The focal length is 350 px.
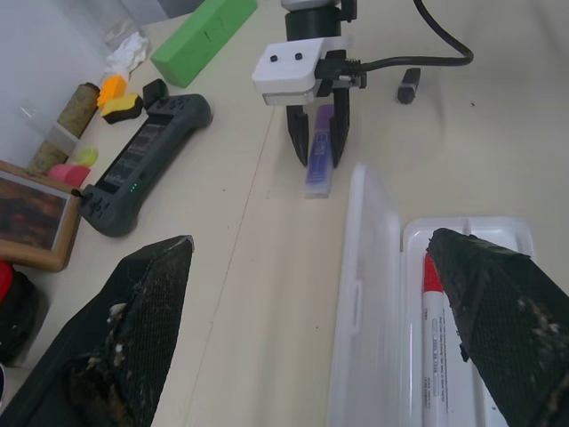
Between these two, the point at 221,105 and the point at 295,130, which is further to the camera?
the point at 221,105

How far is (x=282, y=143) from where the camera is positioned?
412 millimetres

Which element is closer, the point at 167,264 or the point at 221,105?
the point at 167,264

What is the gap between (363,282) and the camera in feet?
0.672

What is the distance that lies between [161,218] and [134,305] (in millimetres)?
390

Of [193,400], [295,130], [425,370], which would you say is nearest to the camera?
[425,370]

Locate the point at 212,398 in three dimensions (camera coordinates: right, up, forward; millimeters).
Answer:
(-60, -154, 292)

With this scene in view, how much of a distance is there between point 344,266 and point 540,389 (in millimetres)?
139

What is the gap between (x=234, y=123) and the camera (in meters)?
0.472

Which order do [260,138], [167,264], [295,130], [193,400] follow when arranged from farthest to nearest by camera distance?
[260,138] > [295,130] > [193,400] > [167,264]

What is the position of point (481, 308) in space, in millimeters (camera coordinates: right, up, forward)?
(43, -21, 77)

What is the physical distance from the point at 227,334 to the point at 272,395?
0.069 m

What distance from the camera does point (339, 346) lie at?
179 millimetres

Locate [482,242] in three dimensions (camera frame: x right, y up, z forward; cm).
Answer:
(4.7, -0.7, 8.4)

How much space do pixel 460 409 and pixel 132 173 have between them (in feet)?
1.367

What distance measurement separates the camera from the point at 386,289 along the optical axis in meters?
0.257

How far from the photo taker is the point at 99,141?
2.001ft

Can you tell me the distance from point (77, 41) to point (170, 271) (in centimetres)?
77.1

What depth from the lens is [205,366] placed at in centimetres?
30.9

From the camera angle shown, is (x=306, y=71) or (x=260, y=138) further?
(x=260, y=138)

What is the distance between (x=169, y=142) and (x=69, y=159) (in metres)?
0.251

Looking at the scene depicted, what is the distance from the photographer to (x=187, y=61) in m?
0.558

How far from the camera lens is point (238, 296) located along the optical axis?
0.333 m
